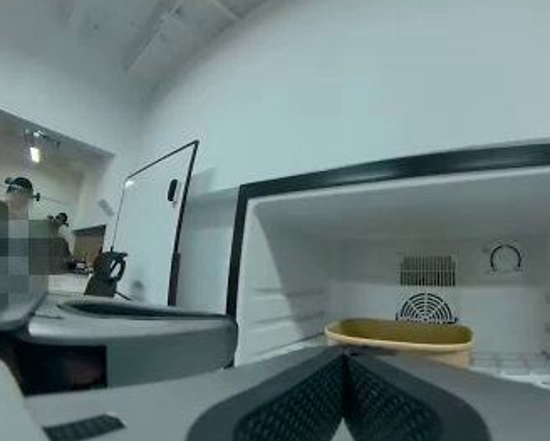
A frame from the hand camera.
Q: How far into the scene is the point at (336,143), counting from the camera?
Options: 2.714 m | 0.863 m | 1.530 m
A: 0.863 m
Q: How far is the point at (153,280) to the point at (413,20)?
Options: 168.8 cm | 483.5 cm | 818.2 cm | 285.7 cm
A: 168.8 cm
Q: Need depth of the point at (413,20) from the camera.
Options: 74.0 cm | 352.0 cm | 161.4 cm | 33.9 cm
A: 74.0 cm
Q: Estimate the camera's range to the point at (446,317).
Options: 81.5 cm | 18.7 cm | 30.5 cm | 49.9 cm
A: 30.5 cm
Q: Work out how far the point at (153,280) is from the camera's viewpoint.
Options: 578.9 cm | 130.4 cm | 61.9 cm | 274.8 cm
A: 130.4 cm
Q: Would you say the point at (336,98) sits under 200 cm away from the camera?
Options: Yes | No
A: Yes
